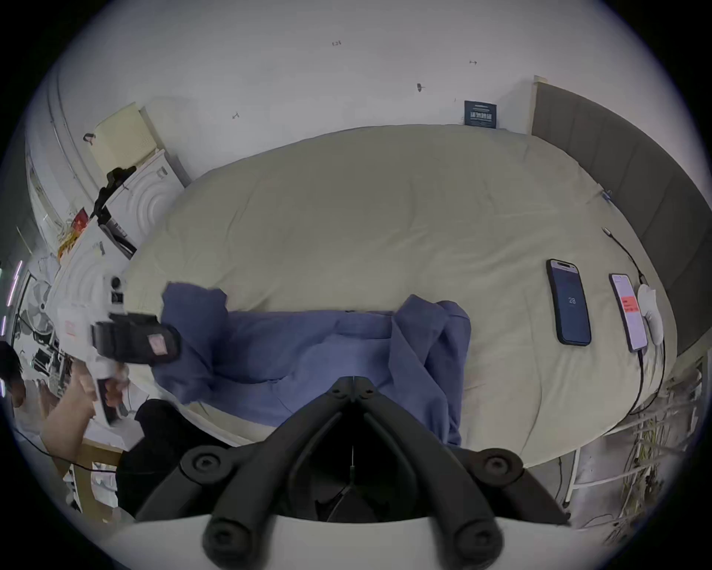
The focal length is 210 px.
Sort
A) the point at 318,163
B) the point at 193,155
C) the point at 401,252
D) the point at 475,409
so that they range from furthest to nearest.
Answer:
the point at 193,155
the point at 318,163
the point at 401,252
the point at 475,409

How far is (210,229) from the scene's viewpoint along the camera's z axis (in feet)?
1.68

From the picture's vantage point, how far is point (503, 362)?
209 mm

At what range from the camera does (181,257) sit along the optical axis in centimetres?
47.5

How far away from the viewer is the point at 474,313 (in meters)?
0.25

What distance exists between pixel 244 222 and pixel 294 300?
1.037 ft

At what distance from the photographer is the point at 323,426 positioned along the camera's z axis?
0.208 ft

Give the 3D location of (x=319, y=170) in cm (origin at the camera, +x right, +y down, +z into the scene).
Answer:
(-11.0, -34.4, 56.5)

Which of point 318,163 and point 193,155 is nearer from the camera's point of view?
point 318,163

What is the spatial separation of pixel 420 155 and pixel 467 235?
35.1cm

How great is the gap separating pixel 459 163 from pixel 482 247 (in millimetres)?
314

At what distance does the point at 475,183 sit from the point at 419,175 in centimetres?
13.7

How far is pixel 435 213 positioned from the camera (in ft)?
1.20

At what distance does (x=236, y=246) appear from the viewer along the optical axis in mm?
427

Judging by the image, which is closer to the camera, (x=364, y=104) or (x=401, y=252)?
(x=401, y=252)

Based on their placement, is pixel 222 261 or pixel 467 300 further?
pixel 222 261

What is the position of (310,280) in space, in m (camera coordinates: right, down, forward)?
(-0.073, -0.008, 0.332)

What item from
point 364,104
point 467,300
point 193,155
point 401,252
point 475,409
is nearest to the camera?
point 475,409

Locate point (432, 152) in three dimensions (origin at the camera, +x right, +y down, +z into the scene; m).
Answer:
(0.229, -0.398, 0.525)

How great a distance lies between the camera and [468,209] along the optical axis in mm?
357

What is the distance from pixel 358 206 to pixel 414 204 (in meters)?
0.11

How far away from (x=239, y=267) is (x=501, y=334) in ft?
1.53

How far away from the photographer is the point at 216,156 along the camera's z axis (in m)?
1.01
